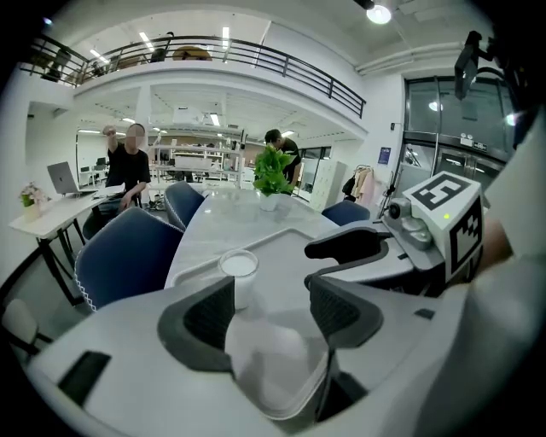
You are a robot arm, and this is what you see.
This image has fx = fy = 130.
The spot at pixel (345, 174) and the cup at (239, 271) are 182 in apart.
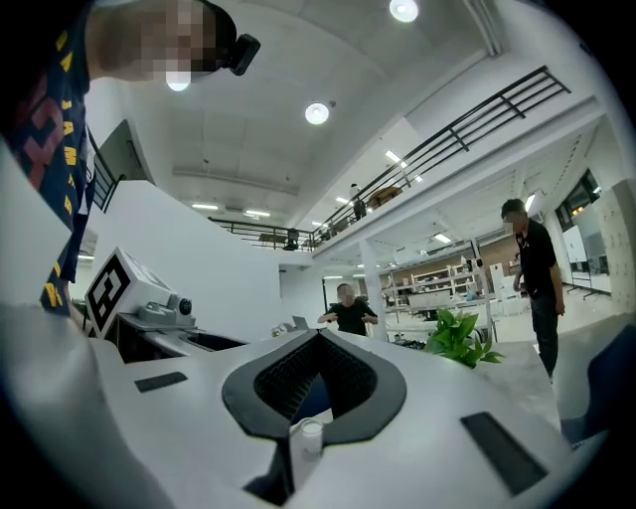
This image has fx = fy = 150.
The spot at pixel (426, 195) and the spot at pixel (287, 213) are 284 in apart.
